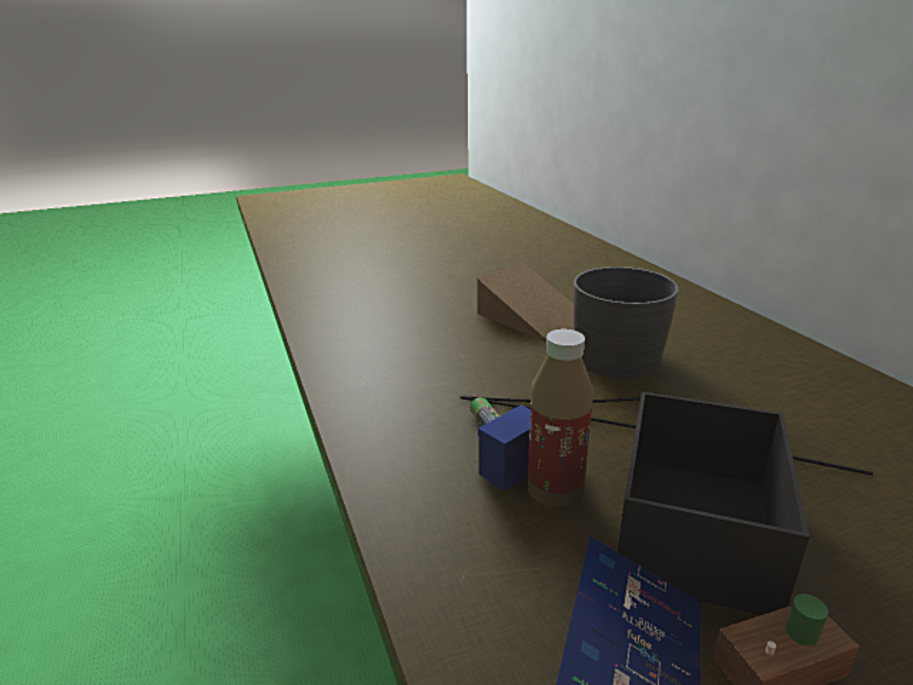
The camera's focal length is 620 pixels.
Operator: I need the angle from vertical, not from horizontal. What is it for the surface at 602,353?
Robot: approximately 6°
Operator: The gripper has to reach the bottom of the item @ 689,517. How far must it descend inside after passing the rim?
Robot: approximately 0.07 metres
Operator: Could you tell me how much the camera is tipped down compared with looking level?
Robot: approximately 26°
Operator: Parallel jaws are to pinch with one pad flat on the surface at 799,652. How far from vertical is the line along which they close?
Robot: approximately 1°
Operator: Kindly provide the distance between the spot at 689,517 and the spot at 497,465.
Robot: approximately 0.18 metres
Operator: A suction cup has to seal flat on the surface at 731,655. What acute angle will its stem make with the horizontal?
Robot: approximately 1°
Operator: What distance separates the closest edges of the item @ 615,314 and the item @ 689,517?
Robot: approximately 0.15 metres
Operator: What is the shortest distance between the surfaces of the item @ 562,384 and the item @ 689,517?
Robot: approximately 0.04 metres
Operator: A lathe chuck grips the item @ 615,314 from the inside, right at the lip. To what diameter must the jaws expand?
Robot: approximately 0.12 metres
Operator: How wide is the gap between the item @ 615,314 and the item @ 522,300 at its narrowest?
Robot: approximately 0.03 metres
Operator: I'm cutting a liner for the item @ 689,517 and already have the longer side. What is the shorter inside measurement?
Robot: approximately 0.11 metres
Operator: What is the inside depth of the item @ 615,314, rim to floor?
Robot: approximately 0.09 metres
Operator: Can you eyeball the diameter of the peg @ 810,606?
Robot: approximately 0.02 metres
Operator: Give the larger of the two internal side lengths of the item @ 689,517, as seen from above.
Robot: approximately 0.15 metres
